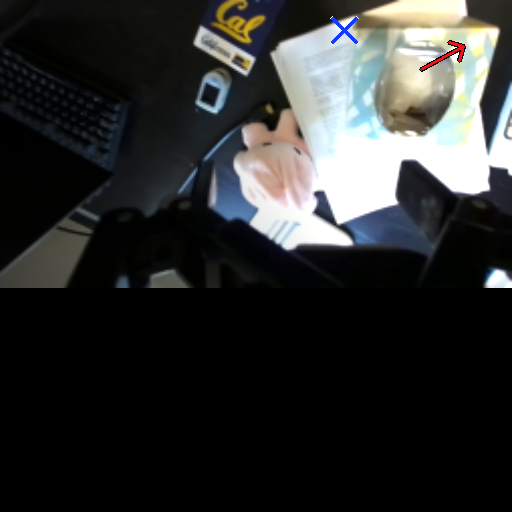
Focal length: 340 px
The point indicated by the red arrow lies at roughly 29 centimetres from the camera.
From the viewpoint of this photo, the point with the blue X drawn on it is 43 centimetres away.
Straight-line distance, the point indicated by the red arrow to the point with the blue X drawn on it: 17 centimetres.
